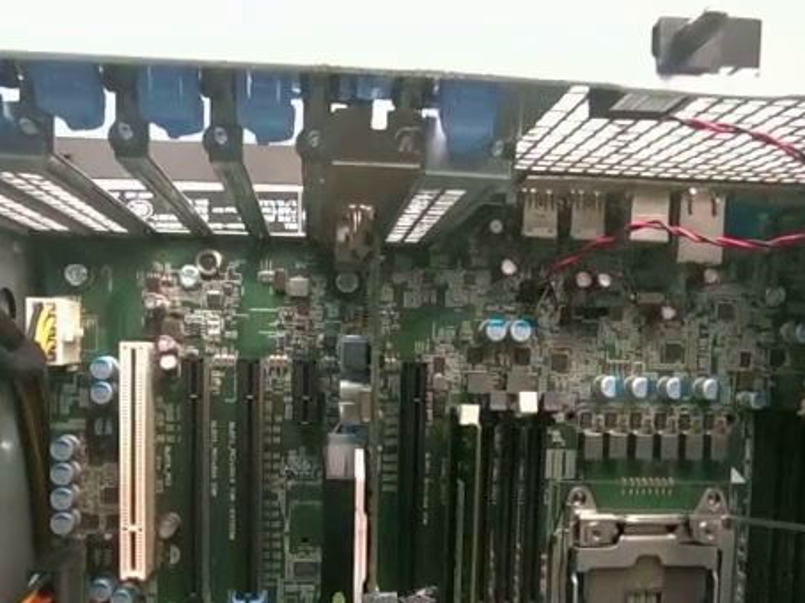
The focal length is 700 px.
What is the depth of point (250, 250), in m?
0.26
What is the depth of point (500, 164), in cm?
15.6
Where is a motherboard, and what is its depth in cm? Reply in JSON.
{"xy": [468, 422], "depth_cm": 24.8}
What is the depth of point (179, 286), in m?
0.26
